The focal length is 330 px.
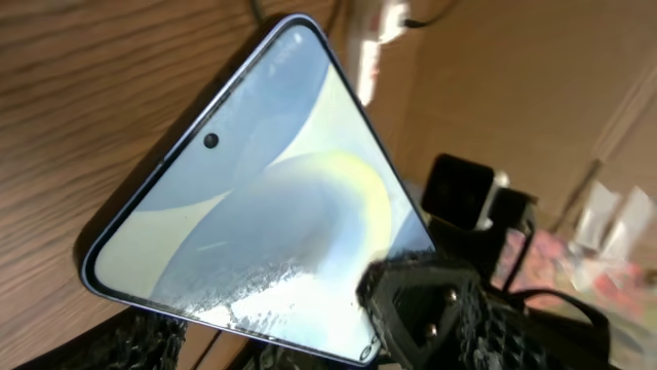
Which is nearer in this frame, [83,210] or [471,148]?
[83,210]

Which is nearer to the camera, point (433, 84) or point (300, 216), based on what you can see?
point (300, 216)

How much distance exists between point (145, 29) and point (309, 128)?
0.544ft

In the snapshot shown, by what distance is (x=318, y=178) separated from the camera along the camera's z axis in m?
0.101

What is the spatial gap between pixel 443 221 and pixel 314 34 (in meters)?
0.168

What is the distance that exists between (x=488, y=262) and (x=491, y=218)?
2.7cm

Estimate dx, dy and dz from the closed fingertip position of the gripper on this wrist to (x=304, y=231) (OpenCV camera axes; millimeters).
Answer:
(-7, -19, 10)

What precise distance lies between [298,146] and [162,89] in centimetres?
17.2

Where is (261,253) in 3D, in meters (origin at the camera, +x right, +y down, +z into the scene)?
(-0.020, 0.019, 0.096)

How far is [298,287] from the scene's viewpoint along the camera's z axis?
11.2 centimetres

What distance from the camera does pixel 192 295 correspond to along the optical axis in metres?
0.084

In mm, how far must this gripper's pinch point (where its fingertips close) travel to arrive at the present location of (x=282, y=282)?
18

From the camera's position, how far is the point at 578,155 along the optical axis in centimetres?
73.0

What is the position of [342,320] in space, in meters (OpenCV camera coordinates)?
(0.005, 0.055, 0.136)

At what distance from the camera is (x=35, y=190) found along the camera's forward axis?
0.174 meters

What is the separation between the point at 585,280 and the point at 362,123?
1.056 m

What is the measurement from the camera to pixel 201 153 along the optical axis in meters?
0.074

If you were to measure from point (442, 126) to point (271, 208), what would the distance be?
824 millimetres

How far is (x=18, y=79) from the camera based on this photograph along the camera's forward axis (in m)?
0.153

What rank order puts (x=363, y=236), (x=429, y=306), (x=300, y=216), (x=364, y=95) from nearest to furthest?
1. (x=300, y=216)
2. (x=363, y=236)
3. (x=429, y=306)
4. (x=364, y=95)

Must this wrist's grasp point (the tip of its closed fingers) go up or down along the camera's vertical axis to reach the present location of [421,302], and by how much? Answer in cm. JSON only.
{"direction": "down", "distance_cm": 2.2}

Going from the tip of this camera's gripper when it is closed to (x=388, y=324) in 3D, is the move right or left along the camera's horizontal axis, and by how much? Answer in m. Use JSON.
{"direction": "right", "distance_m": 0.027}

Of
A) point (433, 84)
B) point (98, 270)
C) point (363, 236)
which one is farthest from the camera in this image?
point (433, 84)

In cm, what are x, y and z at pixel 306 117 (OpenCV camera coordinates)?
(-0.6, -1.8, 9.0)

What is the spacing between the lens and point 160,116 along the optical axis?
0.741ft

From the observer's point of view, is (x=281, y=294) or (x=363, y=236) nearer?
(x=281, y=294)

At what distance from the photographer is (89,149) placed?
0.191 meters
